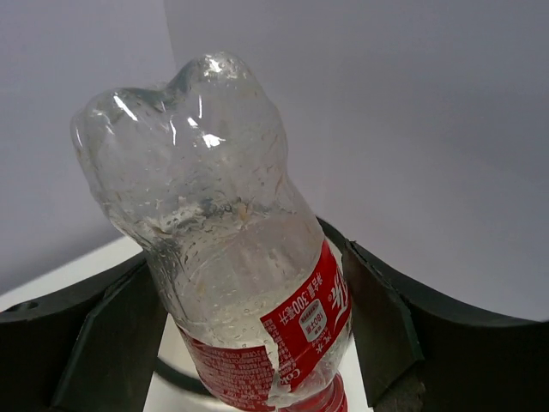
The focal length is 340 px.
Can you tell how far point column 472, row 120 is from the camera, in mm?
286
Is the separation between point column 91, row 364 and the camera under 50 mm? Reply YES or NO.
NO
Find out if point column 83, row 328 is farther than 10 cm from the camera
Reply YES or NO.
NO
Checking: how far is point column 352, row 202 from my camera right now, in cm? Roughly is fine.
45
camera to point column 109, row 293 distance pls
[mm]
88
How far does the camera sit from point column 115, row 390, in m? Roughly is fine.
0.09
